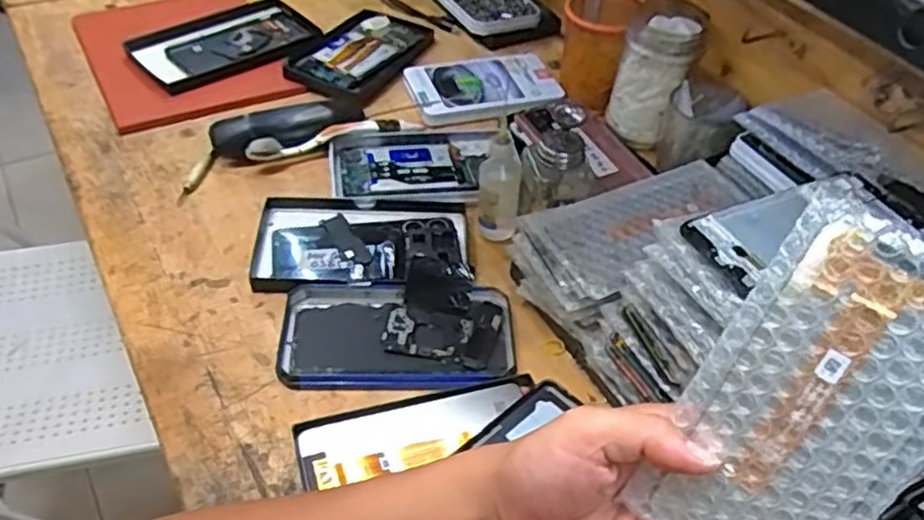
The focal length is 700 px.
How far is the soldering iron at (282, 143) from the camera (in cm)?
66.5
